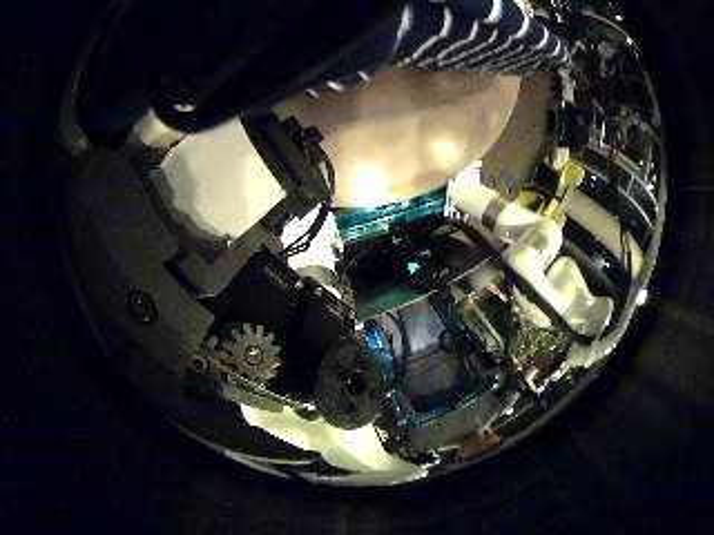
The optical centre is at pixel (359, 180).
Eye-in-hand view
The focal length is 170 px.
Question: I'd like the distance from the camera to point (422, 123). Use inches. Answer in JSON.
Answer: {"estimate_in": 11.3}

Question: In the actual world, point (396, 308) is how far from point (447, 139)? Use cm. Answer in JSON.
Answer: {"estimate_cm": 36.0}

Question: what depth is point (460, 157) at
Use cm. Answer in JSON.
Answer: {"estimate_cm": 34.3}

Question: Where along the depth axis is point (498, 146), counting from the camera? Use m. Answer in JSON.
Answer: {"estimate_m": 1.362}

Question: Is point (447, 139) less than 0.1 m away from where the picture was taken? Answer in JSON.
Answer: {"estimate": false}

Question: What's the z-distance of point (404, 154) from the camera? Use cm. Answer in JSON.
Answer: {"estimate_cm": 30.2}

